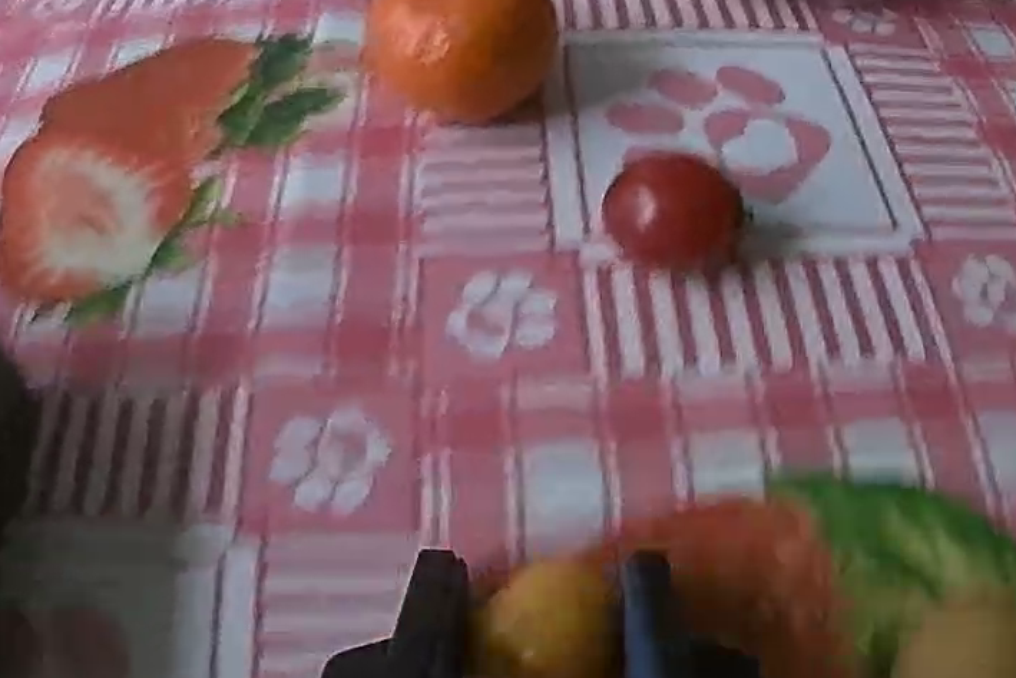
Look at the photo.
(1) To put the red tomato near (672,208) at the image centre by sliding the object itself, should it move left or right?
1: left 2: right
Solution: 1
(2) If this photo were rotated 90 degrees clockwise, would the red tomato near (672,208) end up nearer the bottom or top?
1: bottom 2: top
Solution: 1
